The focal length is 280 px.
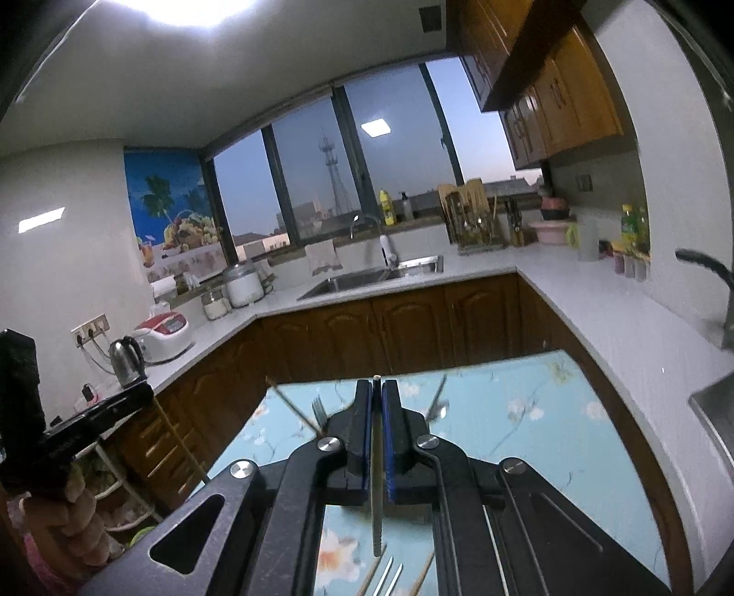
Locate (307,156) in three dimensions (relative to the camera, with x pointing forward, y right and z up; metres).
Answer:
(1.892, -0.505, 1.224)

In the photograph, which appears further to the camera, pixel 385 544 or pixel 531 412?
pixel 531 412

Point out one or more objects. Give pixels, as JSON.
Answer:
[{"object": "fork", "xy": [385, 576]}]

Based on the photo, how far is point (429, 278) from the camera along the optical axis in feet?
4.255

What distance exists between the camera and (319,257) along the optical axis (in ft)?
6.383

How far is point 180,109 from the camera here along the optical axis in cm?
119.0

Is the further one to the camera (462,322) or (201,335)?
(201,335)

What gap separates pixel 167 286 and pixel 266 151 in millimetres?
1321

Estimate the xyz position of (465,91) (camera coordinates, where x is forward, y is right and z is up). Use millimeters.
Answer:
(1432, 642, 1557)

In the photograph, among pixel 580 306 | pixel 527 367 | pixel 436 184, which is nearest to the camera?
pixel 527 367

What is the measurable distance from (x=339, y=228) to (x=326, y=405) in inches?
64.61

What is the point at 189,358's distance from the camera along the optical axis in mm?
1101

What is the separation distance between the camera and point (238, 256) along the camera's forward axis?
2.302 metres

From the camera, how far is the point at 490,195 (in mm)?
1656

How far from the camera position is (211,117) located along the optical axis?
149.2cm

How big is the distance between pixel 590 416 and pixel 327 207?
2.041 metres

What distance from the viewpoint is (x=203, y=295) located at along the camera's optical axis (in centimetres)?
175.0

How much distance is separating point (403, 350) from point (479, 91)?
1.616 meters
